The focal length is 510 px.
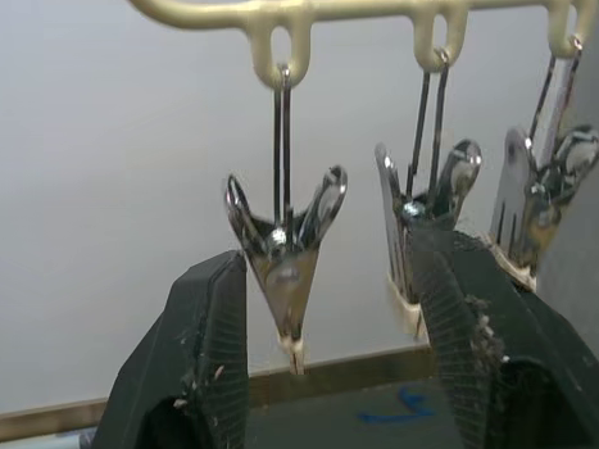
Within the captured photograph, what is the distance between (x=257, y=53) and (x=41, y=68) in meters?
0.550

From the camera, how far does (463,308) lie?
75mm

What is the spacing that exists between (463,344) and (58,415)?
908 millimetres

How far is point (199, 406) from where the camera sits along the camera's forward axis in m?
0.067

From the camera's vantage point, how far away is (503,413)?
68 mm

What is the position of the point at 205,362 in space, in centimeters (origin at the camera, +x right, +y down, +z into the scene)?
(-1.3, 1.9, 7.1)

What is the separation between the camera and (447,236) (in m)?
0.092

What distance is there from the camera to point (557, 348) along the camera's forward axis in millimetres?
68

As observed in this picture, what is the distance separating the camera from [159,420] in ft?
0.216

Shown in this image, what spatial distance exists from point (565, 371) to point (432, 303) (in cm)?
2.6

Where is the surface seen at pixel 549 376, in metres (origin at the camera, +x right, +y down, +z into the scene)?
(0.032, 0.019, 0.065)

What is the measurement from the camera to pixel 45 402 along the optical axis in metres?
0.837

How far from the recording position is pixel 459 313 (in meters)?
0.076

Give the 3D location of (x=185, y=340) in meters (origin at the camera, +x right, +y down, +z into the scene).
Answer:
(-0.017, 0.017, 0.074)

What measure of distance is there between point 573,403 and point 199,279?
5.8 cm

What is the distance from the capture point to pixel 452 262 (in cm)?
8.4

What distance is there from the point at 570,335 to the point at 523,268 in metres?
0.193

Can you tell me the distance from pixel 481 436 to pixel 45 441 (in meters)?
0.908
